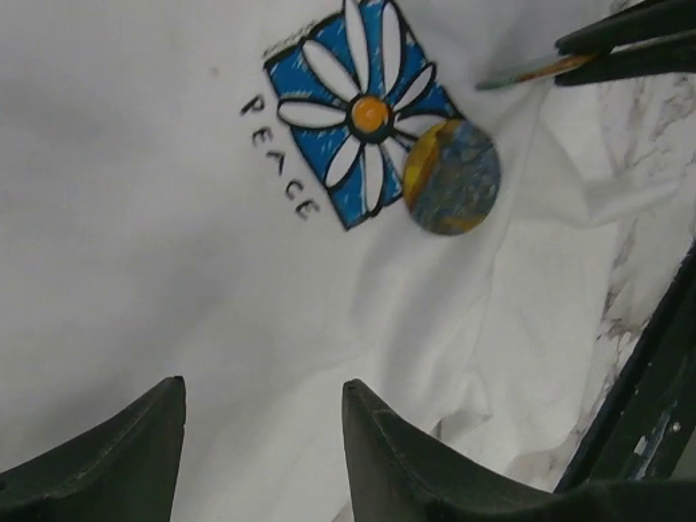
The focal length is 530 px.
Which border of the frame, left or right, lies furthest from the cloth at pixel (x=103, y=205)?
right
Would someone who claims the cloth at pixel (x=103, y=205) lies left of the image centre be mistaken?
no
